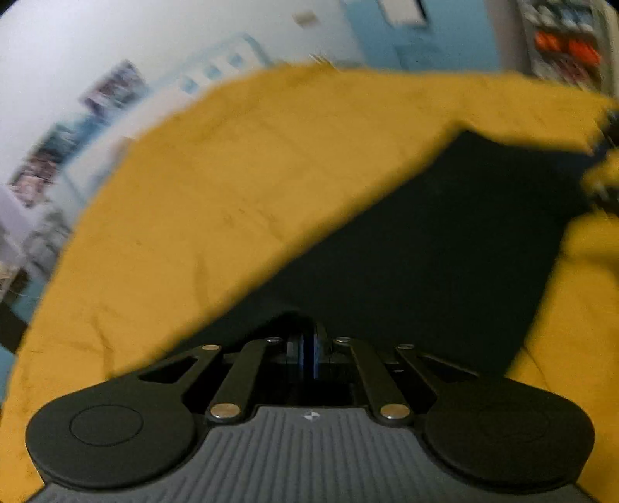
<question>From the camera, how far is the spot at column 440, row 89? Answer in feet.</question>
<answer>1.6 ft</answer>
<question>How far away does the spot at column 171, row 40 sit from the point where this was shot? Answer in feet.</question>
<answer>4.4 ft</answer>
<question>So how far away from us is the spot at column 453, row 63 in this picture? Answer in feet.</question>
<answer>4.0 ft</answer>
<question>How distant is the spot at column 440, row 89 from the spot at column 418, row 38? Answer in feet.</question>
<answer>4.5 ft</answer>
<question>is the spot at column 97, row 285 nearer to camera compared to the spot at column 132, row 149
Return a boolean.</question>
<answer>True</answer>
<question>Straight-line distance, the spot at column 171, row 40 to the spot at column 132, row 149? Answer in feet.</question>
<answer>2.8 ft</answer>
<question>Straight-line distance, the spot at column 97, row 285 to the spot at column 215, row 242? Answer in feet.</question>
<answer>1.4 ft</answer>
<question>Between the spot at column 215, row 242 and the spot at column 418, row 38, which is at greater depth?</question>
<answer>The spot at column 418, row 38</answer>
